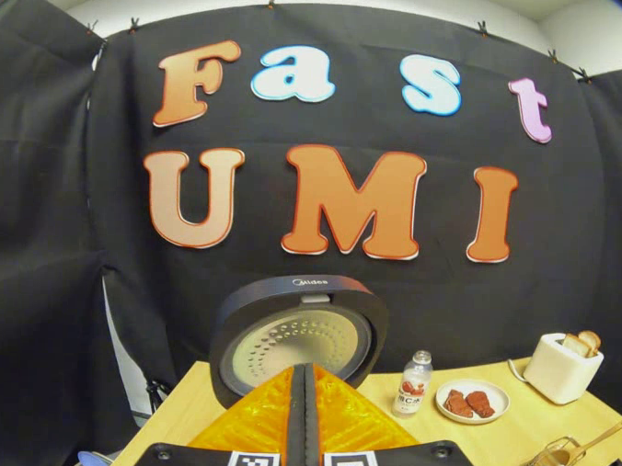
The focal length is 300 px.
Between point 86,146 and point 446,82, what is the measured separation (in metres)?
1.11

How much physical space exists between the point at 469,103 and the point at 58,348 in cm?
140.0

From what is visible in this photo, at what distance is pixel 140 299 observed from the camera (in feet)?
2.71

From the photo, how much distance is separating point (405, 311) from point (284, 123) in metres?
0.64

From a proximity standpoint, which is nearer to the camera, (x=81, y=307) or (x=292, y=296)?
(x=292, y=296)

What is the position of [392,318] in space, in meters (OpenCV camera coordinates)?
(0.221, 0.259, 0.740)

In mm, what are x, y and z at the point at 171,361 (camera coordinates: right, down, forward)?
(-501, 524, 882)

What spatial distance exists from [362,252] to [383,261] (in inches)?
2.35

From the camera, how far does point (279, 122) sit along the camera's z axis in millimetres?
707

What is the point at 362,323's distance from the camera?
1.068 ft

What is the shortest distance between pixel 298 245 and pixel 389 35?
770 mm

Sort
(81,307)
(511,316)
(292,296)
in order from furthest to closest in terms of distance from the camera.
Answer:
(511,316)
(81,307)
(292,296)

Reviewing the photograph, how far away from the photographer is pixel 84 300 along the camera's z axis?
0.67 meters

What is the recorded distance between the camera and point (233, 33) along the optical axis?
2.242 ft

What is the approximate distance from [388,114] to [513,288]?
67.4cm

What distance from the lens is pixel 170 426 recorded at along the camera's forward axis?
43.4 cm

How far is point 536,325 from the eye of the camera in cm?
72.7

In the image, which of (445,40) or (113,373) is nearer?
(445,40)

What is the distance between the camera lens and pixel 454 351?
741 mm

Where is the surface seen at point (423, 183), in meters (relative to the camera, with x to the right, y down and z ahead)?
(0.289, -0.146, 0.708)

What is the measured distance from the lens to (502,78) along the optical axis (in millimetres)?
674

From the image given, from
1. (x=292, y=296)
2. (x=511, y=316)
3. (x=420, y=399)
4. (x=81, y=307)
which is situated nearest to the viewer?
(x=292, y=296)

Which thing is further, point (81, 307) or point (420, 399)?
point (81, 307)
